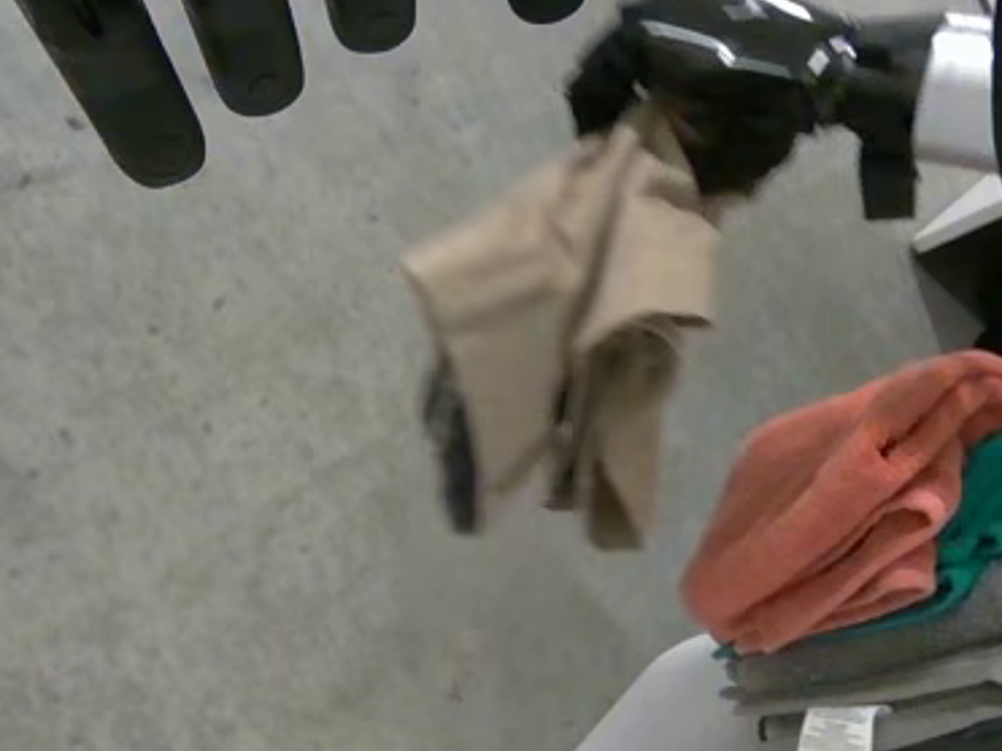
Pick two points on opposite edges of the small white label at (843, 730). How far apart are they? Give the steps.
Real size ≈ 3.9 cm
Edge pixels: (806, 721), (874, 738)
Apparent size = √((874 − 806)² + (738 − 721)²) = 70 px
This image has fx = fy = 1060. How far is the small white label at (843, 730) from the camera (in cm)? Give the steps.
Depth = focal length × real size / apparent size = 1060 × 3.9 / 70 = 59.1 cm
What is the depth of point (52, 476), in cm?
64.1
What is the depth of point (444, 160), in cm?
98.5
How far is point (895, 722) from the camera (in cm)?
58.3
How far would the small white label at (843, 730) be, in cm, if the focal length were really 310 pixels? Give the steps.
Depth = focal length × real size / apparent size = 310 × 3.9 / 70 = 17.3 cm
